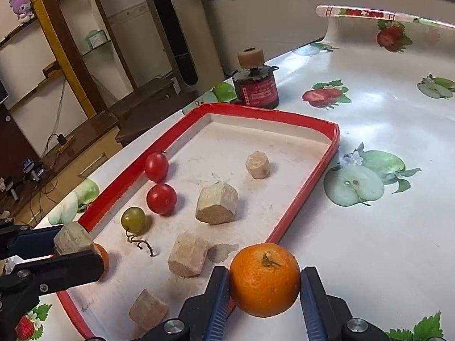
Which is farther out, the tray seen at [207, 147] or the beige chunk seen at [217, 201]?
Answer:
the tray
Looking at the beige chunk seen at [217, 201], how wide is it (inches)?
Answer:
around 1.3 inches
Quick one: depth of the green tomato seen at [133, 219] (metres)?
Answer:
around 0.255 metres
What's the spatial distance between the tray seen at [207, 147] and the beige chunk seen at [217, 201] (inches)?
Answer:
around 5.2 inches
